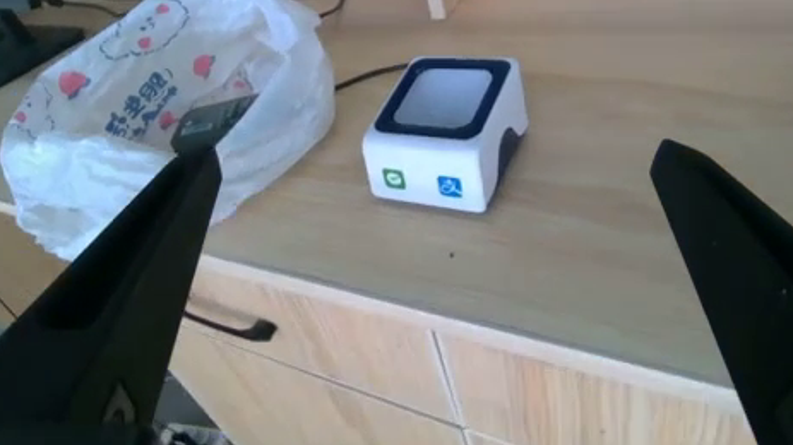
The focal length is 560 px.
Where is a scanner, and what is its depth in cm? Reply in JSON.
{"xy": [442, 134], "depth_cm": 37.8}
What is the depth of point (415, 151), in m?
0.38
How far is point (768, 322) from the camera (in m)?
0.09
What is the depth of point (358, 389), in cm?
48.0
